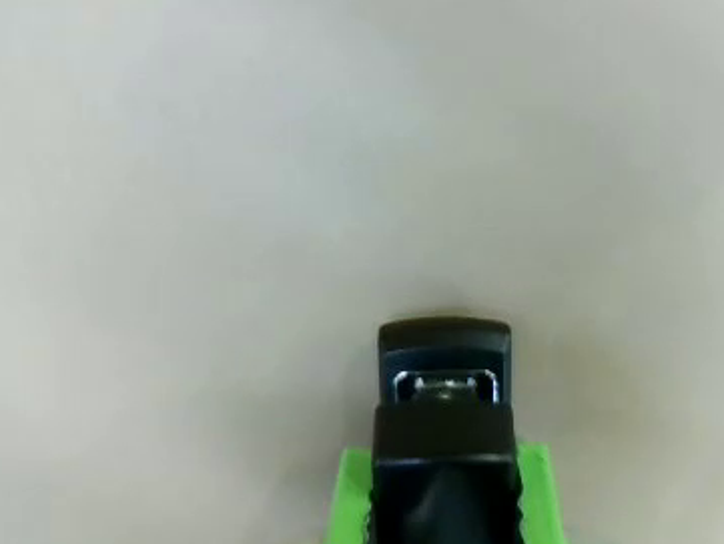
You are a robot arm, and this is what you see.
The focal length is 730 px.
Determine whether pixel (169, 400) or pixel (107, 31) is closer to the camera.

Pixel (107, 31)

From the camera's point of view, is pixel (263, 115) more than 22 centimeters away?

No

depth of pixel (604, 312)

Roughly 18.5 centimeters

